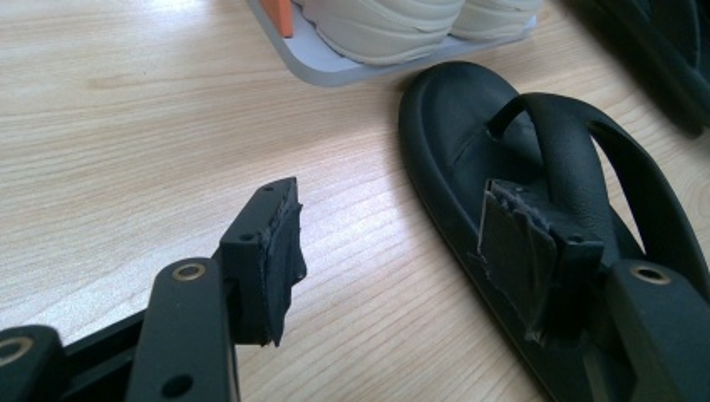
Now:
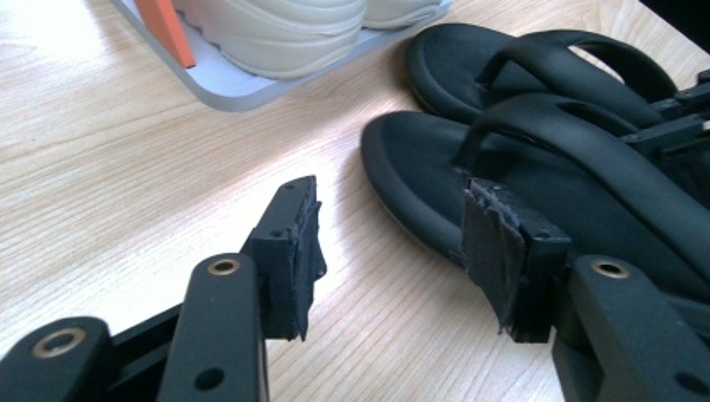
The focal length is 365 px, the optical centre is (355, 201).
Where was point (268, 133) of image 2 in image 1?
[344, 110]
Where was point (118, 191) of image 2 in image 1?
[206, 132]
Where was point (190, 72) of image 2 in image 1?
[286, 42]
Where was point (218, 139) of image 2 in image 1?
[299, 107]
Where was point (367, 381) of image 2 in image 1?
[399, 354]
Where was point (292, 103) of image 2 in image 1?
[369, 88]
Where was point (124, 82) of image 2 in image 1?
[226, 40]
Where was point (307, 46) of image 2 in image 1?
[399, 36]
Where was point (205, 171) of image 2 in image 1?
[283, 132]
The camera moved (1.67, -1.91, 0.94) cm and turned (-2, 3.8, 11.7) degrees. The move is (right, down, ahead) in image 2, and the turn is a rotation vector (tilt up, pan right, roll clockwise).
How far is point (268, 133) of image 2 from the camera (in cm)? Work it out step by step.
Same point in image 1: (344, 110)
Lens distortion: small
Corrected for the turn = (344, 110) rotated by (2, -3.8, -11.7) degrees = (300, 103)
Shift in x = 300 − 268 = 32 px
Pixels from centre = 300 − 355 = -55 px
Depth = (focal length × move right − pixels from centre × move ahead) ÷ shift = (365 × 1.67 − (-55) × 0.94) ÷ 32 = (609.55 − (-51.7)) ÷ 32 = 661.25 ÷ 32 = 20.7 cm
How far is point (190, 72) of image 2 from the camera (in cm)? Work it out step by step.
Same point in image 1: (286, 42)
Lens distortion: small
Corrected for the turn = (286, 42) rotated by (2, -3.8, -11.7) degrees = (226, 44)
Shift in x = 226 − 190 = 36 px
Pixels from centre = 226 − 355 = -129 px
Depth = (focal length × move right − pixels from centre × move ahead) ÷ shift = (365 × 1.67 − (-129) × 0.94) ÷ 36 = (609.55 − (-121.26)) ÷ 36 = 730.81 ÷ 36 = 20.3 cm
